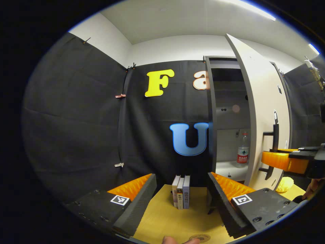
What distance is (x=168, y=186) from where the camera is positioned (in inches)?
32.26

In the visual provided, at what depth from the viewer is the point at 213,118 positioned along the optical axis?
1.230ft

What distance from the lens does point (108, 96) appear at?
876mm

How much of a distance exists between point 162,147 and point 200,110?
470mm

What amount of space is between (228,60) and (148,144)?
914mm

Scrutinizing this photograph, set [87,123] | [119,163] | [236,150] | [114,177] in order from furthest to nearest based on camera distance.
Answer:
[119,163], [114,177], [87,123], [236,150]

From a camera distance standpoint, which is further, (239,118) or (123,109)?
(123,109)

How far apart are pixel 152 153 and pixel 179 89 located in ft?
2.249

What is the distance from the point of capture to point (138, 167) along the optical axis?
964 mm

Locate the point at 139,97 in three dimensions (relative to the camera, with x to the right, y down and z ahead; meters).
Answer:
(-0.227, -0.260, 0.999)

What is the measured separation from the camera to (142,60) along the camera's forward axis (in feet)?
3.503

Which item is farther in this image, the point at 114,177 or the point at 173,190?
the point at 114,177

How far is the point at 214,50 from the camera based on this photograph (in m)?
0.840

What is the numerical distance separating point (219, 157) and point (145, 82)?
0.975 metres

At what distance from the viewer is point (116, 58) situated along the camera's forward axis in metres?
0.964

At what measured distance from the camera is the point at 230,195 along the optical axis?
6.4cm

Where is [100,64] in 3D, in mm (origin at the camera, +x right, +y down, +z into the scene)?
(-595, -583, 728)
